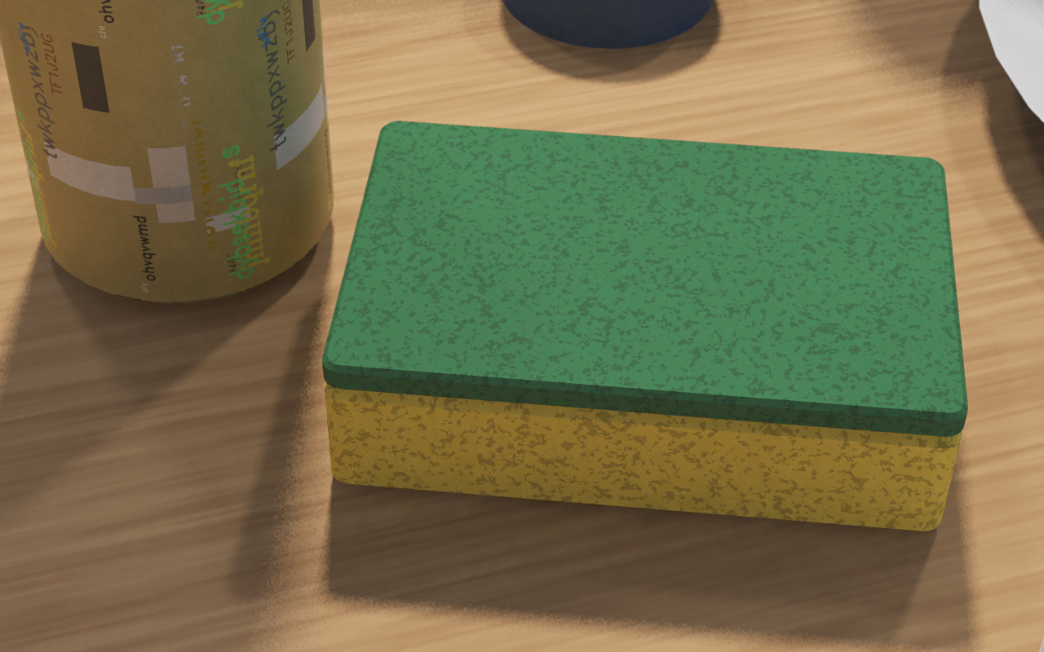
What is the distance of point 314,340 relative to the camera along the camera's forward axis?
1.280 ft

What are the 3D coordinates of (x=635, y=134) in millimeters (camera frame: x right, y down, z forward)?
(26, -44, 442)

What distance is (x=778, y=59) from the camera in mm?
464

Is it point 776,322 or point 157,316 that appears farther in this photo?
point 157,316

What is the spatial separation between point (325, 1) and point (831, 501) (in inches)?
8.03

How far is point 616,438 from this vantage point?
1.126 feet

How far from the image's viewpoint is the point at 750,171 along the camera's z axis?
381 millimetres

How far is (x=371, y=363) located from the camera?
0.339m

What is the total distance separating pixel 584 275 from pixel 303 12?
0.244 feet

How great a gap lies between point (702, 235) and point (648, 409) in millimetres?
45

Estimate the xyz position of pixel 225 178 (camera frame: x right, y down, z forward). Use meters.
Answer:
(-0.058, -0.029, 0.372)

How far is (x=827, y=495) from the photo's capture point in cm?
34.8

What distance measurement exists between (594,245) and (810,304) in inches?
1.67

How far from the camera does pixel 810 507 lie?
13.80 inches

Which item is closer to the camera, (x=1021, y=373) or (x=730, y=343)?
(x=730, y=343)

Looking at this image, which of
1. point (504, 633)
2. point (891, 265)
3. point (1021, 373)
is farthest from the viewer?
point (1021, 373)

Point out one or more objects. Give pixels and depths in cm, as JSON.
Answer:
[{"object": "sponge", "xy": [650, 326], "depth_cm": 34.7}]

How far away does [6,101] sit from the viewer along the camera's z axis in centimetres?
44.9
